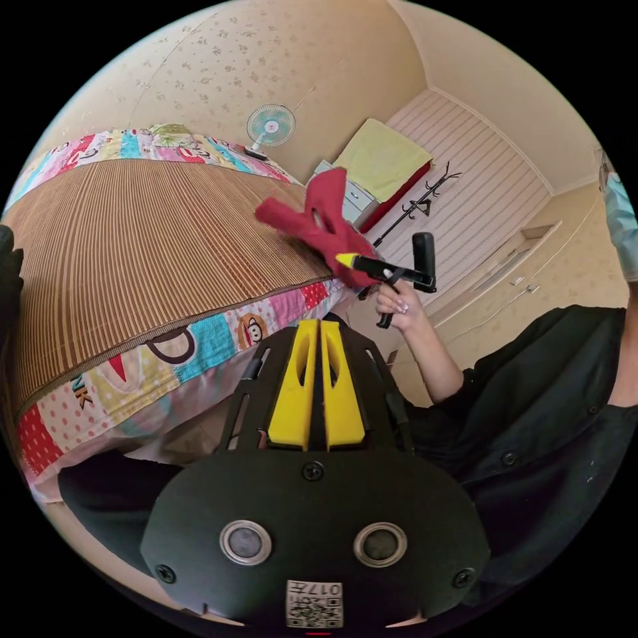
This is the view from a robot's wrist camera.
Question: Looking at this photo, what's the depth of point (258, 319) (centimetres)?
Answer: Roughly 41.4 cm from the viewpoint.

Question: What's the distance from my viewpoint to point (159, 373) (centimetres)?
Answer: Close to 22.8 cm.

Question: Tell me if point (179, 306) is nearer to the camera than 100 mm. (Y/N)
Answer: N.

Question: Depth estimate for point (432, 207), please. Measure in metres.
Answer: About 2.112 m from the camera.

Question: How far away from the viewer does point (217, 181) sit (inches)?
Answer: Close to 25.6 in.

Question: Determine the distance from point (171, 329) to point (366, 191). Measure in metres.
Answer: The distance is about 2.850 m.

